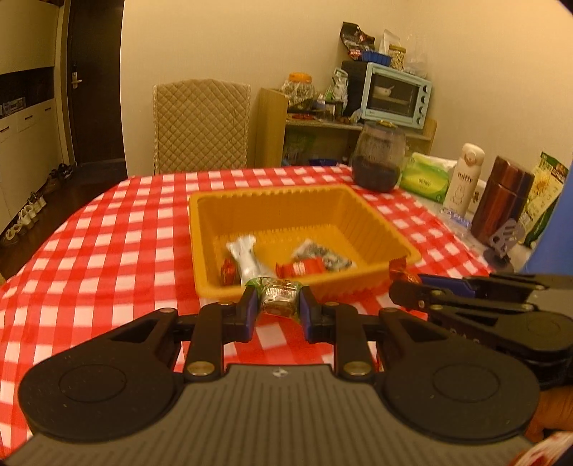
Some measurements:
Q: distance from the green candy at column 280, row 296 to the spot at pixel column 346, row 234?
Options: 44mm | 168mm | 86mm | 328mm
A: 328mm
Q: In terms of distance from the camera, does the green candy at column 280, row 296 exceed the spot at pixel column 96, row 117?
Options: No | Yes
A: No
Q: From the spot at pixel column 96, row 117, how far is the spot at pixel column 87, row 154?
Options: 278mm | 456mm | 1231mm | 750mm
A: 456mm
Q: What is the direct line distance between the spot at pixel column 377, row 290 and the spot at pixel column 73, row 148?
Options: 7310mm | 3352mm
A: 3352mm
